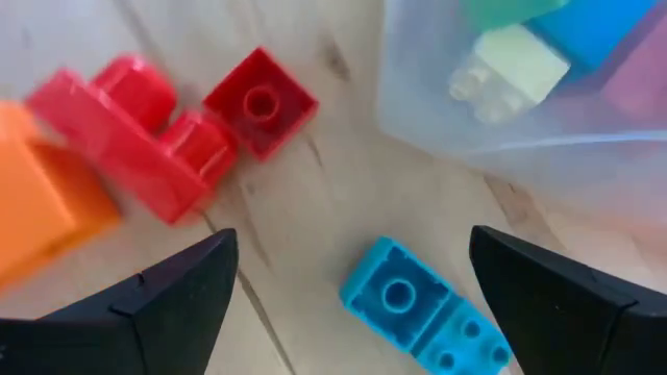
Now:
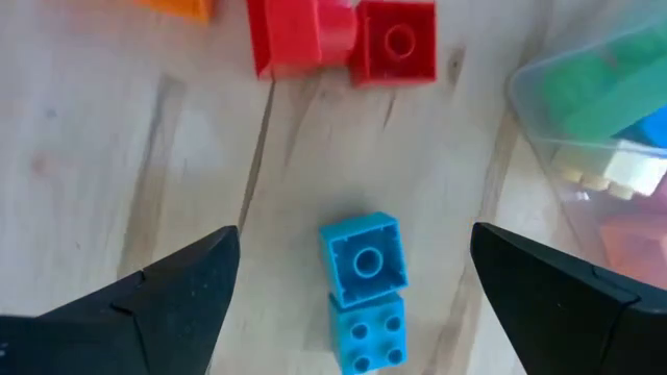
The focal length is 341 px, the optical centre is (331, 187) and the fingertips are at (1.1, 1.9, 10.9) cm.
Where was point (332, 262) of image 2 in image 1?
[363, 319]
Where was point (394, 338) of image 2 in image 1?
[485, 338]
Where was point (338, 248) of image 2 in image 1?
[360, 304]
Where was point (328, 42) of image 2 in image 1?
[207, 167]
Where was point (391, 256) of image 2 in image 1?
[420, 273]
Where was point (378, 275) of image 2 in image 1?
[420, 298]
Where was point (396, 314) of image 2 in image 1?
[468, 317]
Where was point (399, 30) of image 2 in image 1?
[253, 95]
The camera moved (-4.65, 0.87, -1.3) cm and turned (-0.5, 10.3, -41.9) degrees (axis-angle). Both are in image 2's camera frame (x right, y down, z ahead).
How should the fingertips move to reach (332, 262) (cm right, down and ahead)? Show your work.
In image 1: (363, 319)
Lens distortion: small
With the camera's turn undone = (363, 319) rotated by (0.5, -10.3, 41.9) degrees = (209, 285)
Parallax in x = 209 - 332 = -123 px
Pixels from centre = 209 - 331 = -122 px
Depth = (focal length · move right - pixels from centre · move ahead) / parallax = (341 · (-4.65) - (-122) · (-1.3)) / (-123) = (-1585.65 - 158.6) / (-123) = -1744.25 / (-123) = 14.2 cm
Right of the camera = (x - centre x) · depth / focal length = (332 - 331) · 14.2 / 341 = 0.0 cm
Down from the camera = (y - centre y) · depth / focal length = (262 - 187) · 14.2 / 341 = 3.1 cm
Offset = (right, down, depth) - fingertips = (0.0, 3.1, 14.2) - (1.1, 1.9, 10.9) = (-1.1, 1.2, 3.3) cm
Between the fingers? no
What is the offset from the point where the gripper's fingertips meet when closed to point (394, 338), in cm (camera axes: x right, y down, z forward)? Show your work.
In image 1: (485, 338)
Lens distortion: small
With the camera's turn undone = (485, 338) rotated by (0.5, -10.3, 41.9) degrees = (290, 371)
Parallax in x = 290 - 394 = -104 px
Pixels from centre = 290 - 331 = -41 px
Depth = (focal length · move right - pixels from centre · move ahead) / parallax = (341 · (-4.65) - (-41) · (-1.3)) / (-104) = (-1585.65 - 53.3) / (-104) = -1638.95 / (-104) = 15.8 cm
Right of the camera = (x - centre x) · depth / focal length = (394 - 331) · 15.8 / 341 = 2.9 cm
Down from the camera = (y - centre y) · depth / focal length = (338 - 187) · 15.8 / 341 = 7.0 cm
Offset = (right, down, depth) - fingertips = (2.9, 7.0, 15.8) - (1.1, 1.9, 10.9) = (1.8, 5.1, 4.9) cm
Between the fingers? no
